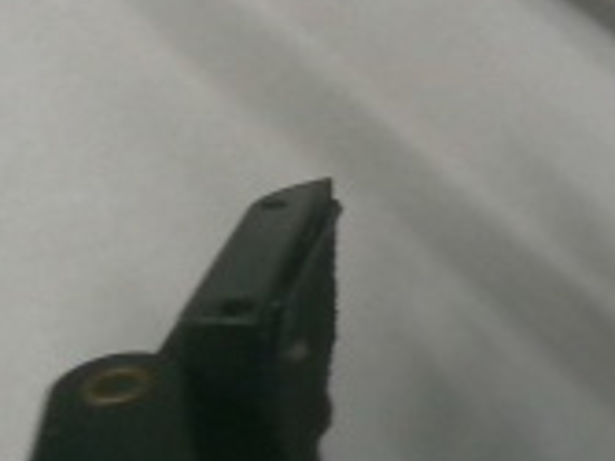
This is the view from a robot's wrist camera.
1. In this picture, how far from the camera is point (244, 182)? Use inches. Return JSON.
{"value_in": 6.3}
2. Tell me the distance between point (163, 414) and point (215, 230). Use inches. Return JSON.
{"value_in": 3.6}
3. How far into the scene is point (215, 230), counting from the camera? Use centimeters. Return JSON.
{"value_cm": 15.5}
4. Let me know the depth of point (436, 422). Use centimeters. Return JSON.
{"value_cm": 13.8}
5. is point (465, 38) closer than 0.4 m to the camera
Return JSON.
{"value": true}
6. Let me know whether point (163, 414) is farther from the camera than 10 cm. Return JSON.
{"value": false}
